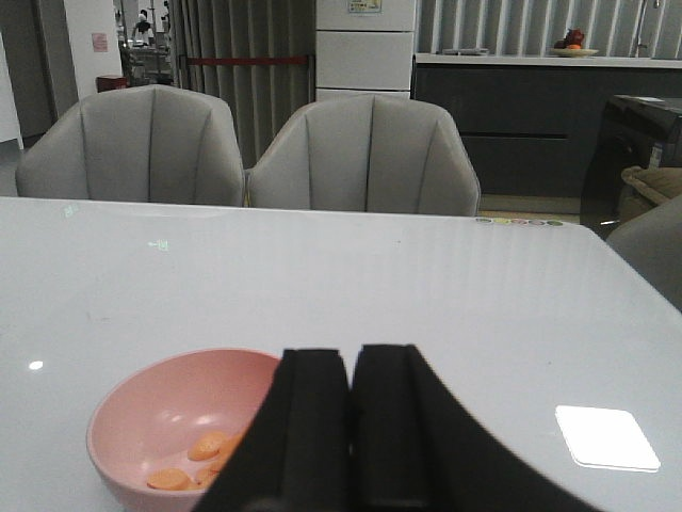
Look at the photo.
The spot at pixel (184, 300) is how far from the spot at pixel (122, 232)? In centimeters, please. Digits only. 26.3
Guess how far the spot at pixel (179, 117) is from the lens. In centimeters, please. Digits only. 118.1
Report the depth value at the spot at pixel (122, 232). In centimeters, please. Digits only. 78.7
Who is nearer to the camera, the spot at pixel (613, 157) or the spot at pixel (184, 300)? spot at pixel (184, 300)
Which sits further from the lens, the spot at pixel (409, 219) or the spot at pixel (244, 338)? spot at pixel (409, 219)
